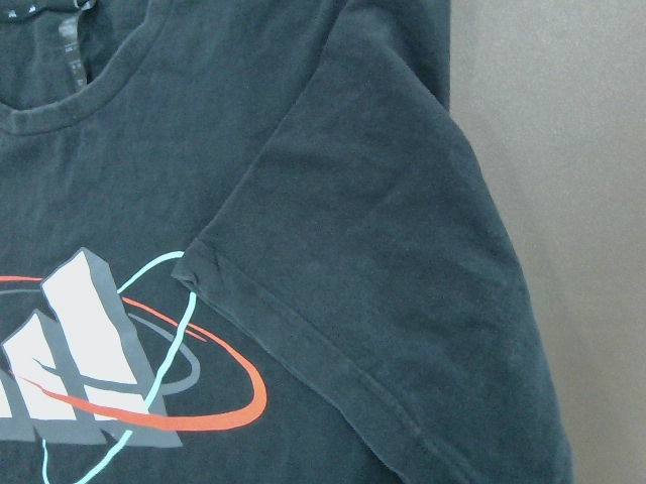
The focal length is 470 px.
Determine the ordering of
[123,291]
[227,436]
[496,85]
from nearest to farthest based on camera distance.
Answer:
[496,85]
[227,436]
[123,291]

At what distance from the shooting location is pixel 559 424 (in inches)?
7.21

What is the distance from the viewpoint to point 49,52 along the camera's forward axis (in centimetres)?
29.9

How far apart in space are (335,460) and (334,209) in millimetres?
121

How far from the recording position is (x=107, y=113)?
279 millimetres

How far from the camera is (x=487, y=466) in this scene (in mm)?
182

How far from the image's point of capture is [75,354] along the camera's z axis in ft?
0.916

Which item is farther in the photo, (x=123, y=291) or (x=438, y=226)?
(x=123, y=291)

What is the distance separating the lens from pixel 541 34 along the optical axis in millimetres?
214

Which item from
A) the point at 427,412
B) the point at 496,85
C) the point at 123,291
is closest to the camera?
the point at 427,412

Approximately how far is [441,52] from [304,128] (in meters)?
0.074

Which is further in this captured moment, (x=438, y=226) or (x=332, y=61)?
(x=332, y=61)

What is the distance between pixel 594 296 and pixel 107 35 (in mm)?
304

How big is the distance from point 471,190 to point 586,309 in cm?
7.0

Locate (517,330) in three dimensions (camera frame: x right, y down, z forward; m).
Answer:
(0.079, 0.037, 0.191)

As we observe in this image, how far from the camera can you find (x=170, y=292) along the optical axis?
26.1cm

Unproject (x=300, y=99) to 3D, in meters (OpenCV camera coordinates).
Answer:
(-0.012, -0.072, 0.239)

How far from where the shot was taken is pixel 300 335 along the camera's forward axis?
0.748ft

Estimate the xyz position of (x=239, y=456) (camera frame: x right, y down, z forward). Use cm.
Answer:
(-4.4, 11.1, 24.0)

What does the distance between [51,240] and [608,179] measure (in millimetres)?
305

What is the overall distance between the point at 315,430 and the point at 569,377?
11.8 cm

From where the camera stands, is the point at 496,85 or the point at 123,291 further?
the point at 123,291

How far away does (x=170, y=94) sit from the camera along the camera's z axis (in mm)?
268
